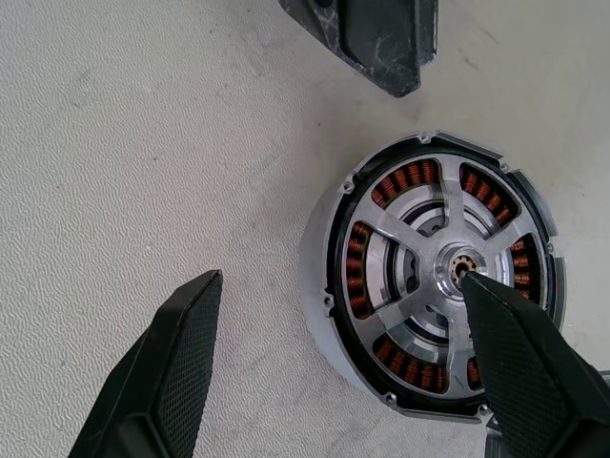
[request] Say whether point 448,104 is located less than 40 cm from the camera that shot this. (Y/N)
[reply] Y
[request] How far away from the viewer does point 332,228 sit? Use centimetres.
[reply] 11.3 cm
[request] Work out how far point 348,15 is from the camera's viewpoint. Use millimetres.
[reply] 80 mm
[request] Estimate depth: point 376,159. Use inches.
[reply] 4.9 in
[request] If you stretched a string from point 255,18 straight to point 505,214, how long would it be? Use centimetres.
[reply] 11.9 cm
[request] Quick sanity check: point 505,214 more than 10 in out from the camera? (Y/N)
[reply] N
